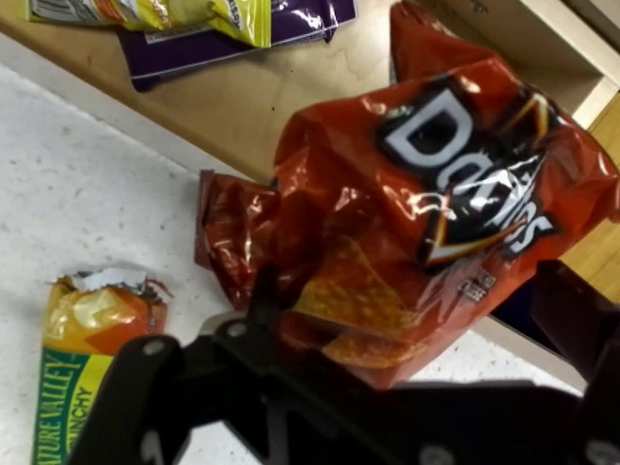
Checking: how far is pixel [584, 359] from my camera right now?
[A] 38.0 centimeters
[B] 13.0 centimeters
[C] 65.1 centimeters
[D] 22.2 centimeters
[B]
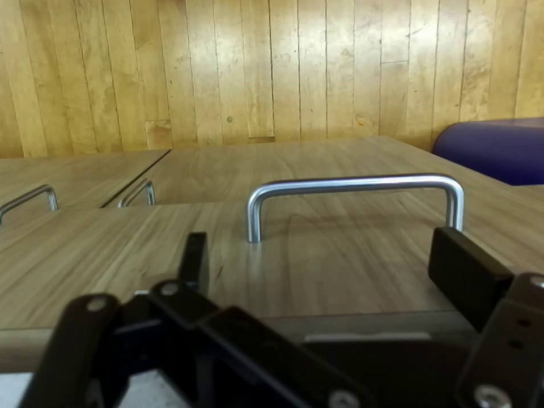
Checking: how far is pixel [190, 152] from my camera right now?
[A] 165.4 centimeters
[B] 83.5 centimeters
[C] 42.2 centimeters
[B]
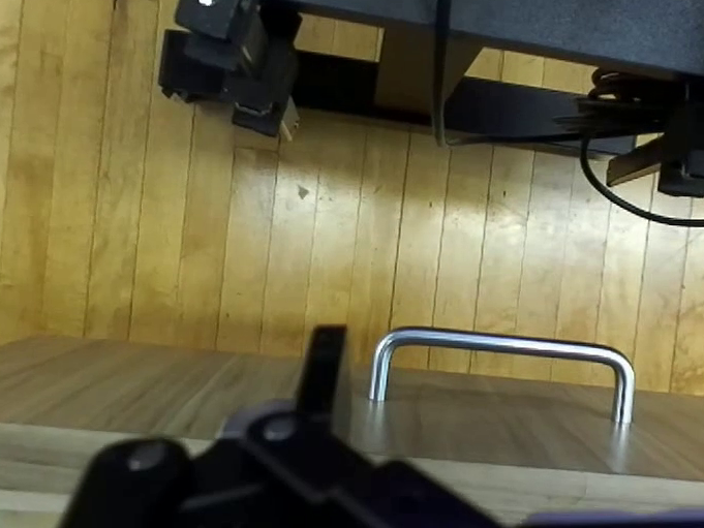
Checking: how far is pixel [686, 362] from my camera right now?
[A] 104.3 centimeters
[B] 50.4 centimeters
[A]
